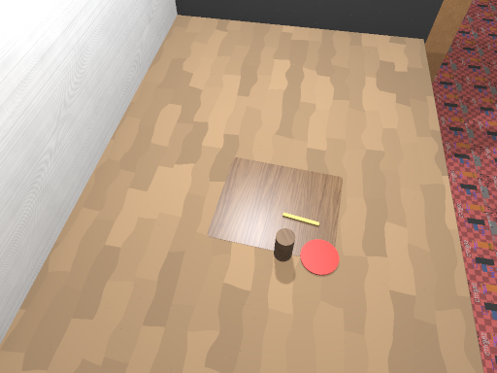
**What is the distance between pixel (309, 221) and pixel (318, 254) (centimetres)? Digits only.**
8.4

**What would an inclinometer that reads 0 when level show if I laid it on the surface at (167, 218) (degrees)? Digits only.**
0

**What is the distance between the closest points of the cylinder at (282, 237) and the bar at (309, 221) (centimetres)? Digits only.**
7.4

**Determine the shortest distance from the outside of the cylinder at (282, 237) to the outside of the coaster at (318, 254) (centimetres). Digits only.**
1.9

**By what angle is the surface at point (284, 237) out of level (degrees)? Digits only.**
0

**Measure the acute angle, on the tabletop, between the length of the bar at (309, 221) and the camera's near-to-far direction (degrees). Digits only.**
72

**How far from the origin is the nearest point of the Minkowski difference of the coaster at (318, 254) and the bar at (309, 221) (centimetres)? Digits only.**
3.6

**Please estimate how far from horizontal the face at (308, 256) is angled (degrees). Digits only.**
0

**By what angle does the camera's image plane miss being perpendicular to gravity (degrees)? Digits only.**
36

